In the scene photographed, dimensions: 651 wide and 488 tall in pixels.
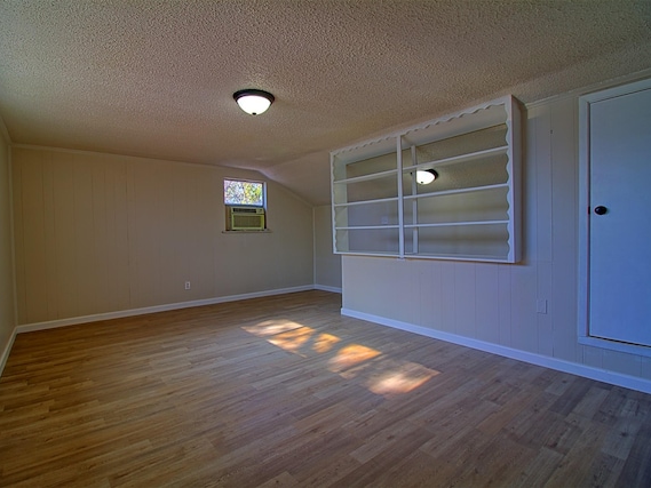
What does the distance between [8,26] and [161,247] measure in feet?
11.7

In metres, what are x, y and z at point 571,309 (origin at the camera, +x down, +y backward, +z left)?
(0.51, -2.80, -1.92)

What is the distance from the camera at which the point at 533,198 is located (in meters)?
2.99

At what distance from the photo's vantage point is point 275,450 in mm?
1759

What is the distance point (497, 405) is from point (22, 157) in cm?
545

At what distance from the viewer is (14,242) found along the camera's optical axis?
3913 millimetres

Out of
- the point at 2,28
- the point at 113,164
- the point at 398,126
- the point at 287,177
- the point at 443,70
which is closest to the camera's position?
the point at 2,28

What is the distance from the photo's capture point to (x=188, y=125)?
3457 mm

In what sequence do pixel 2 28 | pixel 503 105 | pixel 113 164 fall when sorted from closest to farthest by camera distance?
1. pixel 2 28
2. pixel 503 105
3. pixel 113 164

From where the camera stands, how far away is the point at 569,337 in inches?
110

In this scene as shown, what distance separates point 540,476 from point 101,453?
2124 millimetres

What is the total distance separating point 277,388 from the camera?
2.46 metres

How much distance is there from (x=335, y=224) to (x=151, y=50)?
10.0 feet

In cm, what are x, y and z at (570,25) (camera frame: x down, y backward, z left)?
(-120, -196, -134)

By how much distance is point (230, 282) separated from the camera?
575 centimetres

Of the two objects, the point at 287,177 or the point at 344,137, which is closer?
the point at 344,137

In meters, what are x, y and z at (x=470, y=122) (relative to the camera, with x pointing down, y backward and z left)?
(-1.17, -3.40, -1.40)

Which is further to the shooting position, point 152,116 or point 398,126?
point 398,126

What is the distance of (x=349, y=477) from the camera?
1.57 metres

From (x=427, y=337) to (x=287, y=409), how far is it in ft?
6.40

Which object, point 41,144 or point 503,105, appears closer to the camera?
point 503,105

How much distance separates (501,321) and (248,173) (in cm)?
444

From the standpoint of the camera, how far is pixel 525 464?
5.52ft
